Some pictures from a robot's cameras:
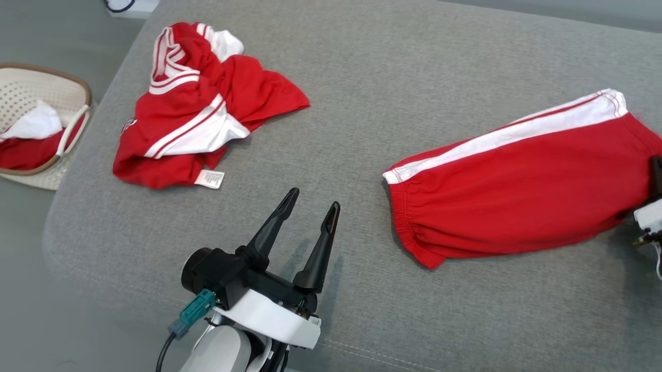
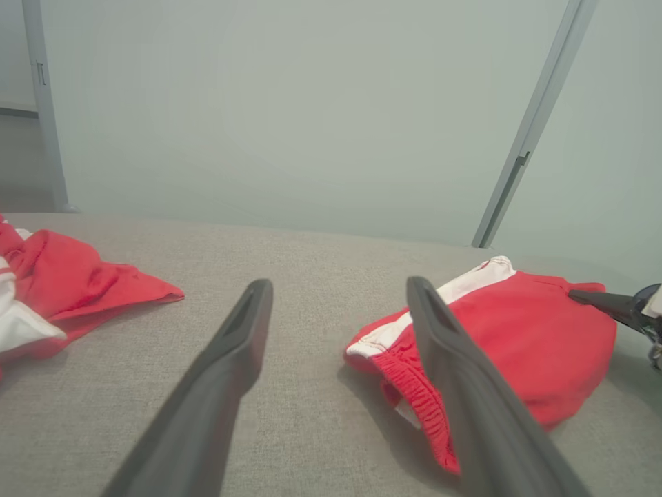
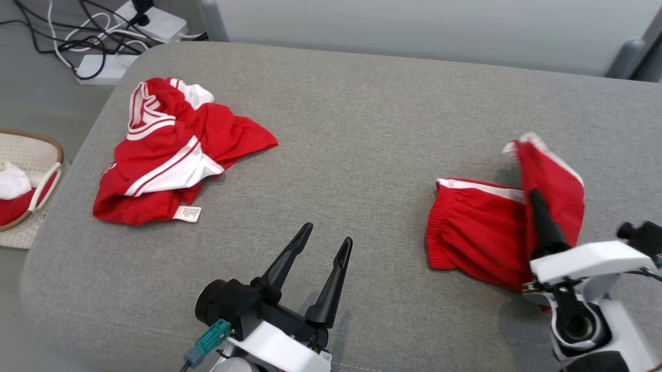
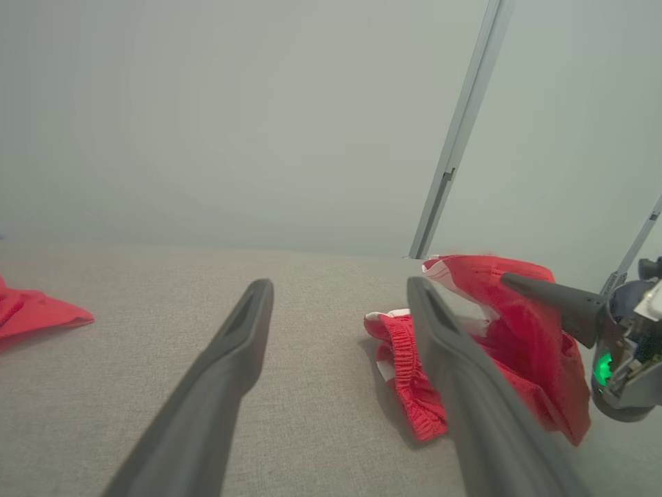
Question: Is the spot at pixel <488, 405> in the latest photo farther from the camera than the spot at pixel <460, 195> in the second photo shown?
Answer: no

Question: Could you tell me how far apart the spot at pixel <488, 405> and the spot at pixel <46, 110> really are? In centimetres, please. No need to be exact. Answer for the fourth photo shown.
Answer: 80

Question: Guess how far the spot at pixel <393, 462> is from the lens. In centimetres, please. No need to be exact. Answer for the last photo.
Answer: 23

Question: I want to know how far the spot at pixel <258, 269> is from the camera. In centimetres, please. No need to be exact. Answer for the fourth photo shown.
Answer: 44

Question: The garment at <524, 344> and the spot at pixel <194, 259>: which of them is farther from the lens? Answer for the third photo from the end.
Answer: spot at pixel <194, 259>

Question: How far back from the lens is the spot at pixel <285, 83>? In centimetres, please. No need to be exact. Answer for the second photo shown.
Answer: 66

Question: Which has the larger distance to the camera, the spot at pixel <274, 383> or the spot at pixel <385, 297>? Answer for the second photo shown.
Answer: spot at pixel <385, 297>

